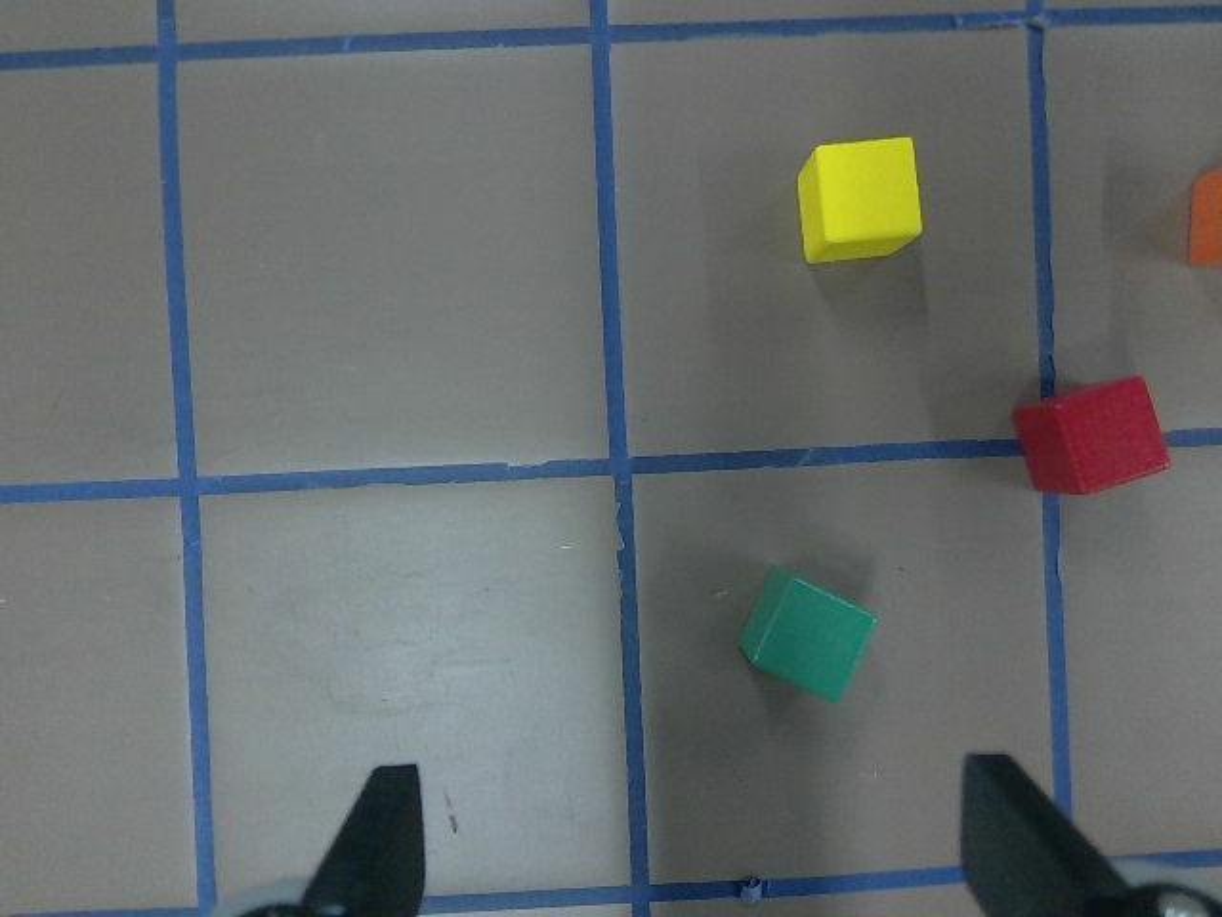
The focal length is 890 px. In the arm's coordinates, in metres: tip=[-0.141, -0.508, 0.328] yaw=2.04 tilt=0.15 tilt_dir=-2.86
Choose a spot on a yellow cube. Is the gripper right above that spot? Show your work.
Yellow cube: pixel (860, 195)
Going straight down, the gripper lands at: (628, 588)
Offset right in the picture ≈ 0.119 m
Offset up in the picture ≈ 0.199 m
Picture right, in the arm's axes = (cos(yaw), sin(yaw)) = (cos(2.04), sin(2.04)) = (-0.452, 0.892)
Picture up, in the arm's axes = (-sin(yaw), cos(yaw)) = (-0.892, -0.452)
Move = offset right × picture right + offset up × picture up = 0.119 × (-0.452, 0.892) + 0.199 × (-0.892, -0.452) = (-0.231, 0.016) m
New position = tip + move = (-0.141, -0.508) + (-0.231, 0.016) = (-0.372, -0.492) m
Distance to move = √((-0.231)² + 0.016²) = 0.232 m
Lined up (within 0.02 m)? 0.232 ≥ 0.02, so no
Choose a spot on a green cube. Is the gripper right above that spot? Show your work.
Green cube: pixel (808, 639)
Going straight down, the gripper lands at: (628, 588)
Offset right in the picture ≈ 0.088 m
Offset up in the picture ≈ -0.022 m
Picture right, in the arm's axes = (cos(yaw), sin(yaw)) = (cos(2.04), sin(2.04)) = (-0.452, 0.892)
Picture up, in the arm's axes = (-sin(yaw), cos(yaw)) = (-0.892, -0.452)
Move = offset right × picture right + offset up × picture up = 0.088 × (-0.452, 0.892) + (-0.022) × (-0.892, -0.452) = (-0.020, 0.088) m
New position = tip + move = (-0.141, -0.508) + (-0.020, 0.088) = (-0.161, -0.420) m
Distance to move = √((-0.020)² + 0.088²) = 0.090 m
Lined up (within 0.02 m)? 0.090 ≥ 0.02, so no
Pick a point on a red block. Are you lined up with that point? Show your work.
Red block: pixel (1093, 440)
Going straight down, the gripper lands at: (628, 588)
Offset right in the picture ≈ 0.235 m
Offset up in the picture ≈ 0.075 m
Picture right, in the arm's axes = (cos(yaw), sin(yaw)) = (cos(2.04), sin(2.04)) = (-0.452, 0.892)
Picture up, in the arm's axes = (-sin(yaw), cos(yaw)) = (-0.892, -0.452)
Move = offset right × picture right + offset up × picture up = 0.235 × (-0.452, 0.892) + 0.075 × (-0.892, -0.452) = (-0.173, 0.176) m
New position = tip + move = (-0.141, -0.508) + (-0.173, 0.176) = (-0.314, -0.332) m
Distance to move = √((-0.173)² + 0.176²) = 0.247 m
Lined up (within 0.02 m)? 0.247 ≥ 0.02, so no
